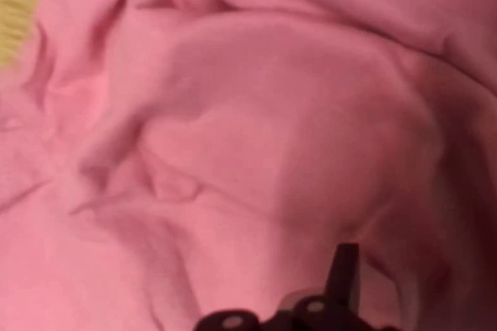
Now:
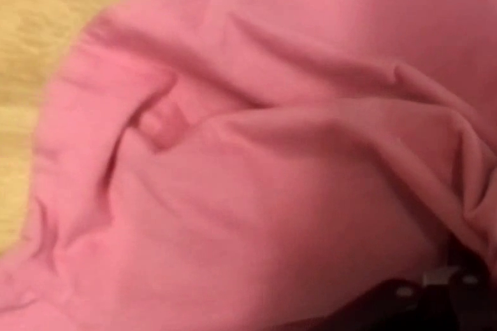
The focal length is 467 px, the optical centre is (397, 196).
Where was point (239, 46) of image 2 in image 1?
out of view
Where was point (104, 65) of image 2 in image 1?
out of view
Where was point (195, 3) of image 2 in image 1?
out of view
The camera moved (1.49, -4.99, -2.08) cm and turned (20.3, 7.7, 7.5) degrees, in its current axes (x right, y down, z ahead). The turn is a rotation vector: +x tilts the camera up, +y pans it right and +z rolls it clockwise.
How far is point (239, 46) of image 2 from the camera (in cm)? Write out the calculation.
Same point in image 1: out of view, so can't triangulate
Estimated depth ~ 16.9 cm
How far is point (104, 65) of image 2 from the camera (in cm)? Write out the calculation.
Same point in image 1: out of view, so can't triangulate
Estimated depth ~ 16.0 cm
